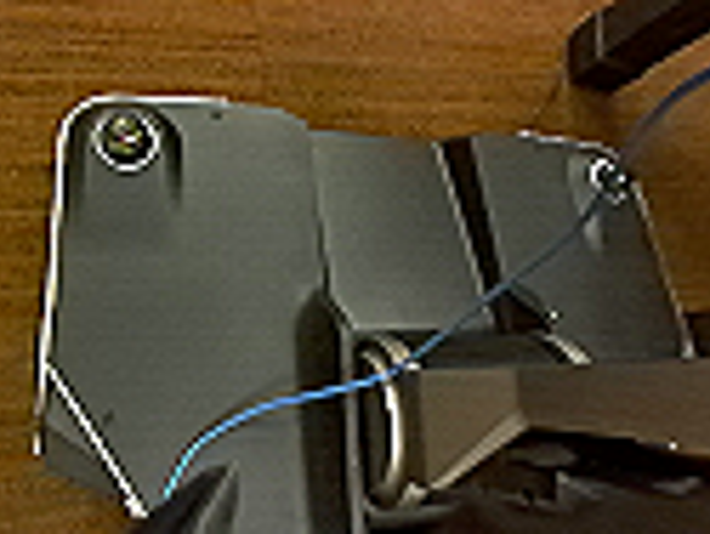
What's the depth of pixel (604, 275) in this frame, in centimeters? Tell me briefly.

Around 61.8 centimetres.

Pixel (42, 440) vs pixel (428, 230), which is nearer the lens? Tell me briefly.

Looks like pixel (42, 440).

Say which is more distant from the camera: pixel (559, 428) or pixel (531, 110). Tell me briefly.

I'd go with pixel (531, 110).

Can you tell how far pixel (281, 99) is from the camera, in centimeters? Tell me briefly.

About 82.3 centimetres from the camera.

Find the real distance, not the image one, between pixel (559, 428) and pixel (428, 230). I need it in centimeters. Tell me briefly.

I'd say 32.3 centimetres.

